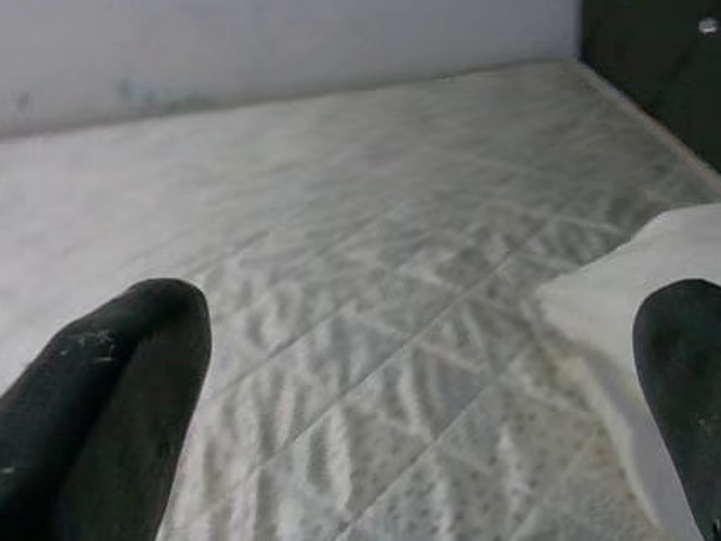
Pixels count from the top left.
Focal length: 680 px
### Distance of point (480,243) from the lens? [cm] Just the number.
76.3

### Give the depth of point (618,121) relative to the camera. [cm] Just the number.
96.9

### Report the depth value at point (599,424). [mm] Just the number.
534

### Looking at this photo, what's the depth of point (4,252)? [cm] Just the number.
88.8

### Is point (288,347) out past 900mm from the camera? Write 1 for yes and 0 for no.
0

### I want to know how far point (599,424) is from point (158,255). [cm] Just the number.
54.4

